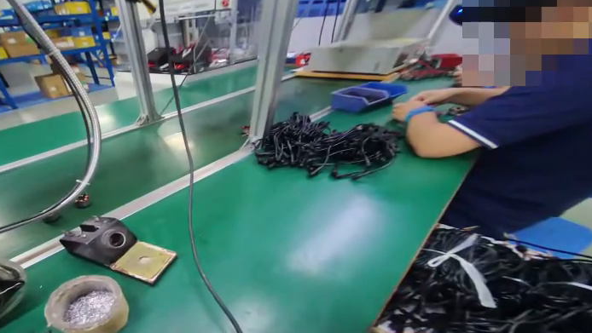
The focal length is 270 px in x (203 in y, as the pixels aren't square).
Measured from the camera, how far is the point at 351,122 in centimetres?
116.2

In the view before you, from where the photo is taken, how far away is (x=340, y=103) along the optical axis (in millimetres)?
1119

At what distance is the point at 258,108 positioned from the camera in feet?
2.332

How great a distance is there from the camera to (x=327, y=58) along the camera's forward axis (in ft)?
5.467

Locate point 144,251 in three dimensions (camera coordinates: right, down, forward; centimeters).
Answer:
(-20.5, 16.0, 33.7)

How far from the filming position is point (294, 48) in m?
2.233

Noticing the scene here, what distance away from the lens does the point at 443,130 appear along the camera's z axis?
0.779 metres

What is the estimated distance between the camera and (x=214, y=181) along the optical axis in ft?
1.892

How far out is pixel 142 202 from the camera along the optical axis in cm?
46.1

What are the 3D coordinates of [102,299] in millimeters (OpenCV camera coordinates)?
(-223, 218, 251)

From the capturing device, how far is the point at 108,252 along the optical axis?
0.944 feet

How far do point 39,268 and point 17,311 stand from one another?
0.085 meters

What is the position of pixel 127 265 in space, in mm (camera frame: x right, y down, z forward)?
(-218, 179, 308)
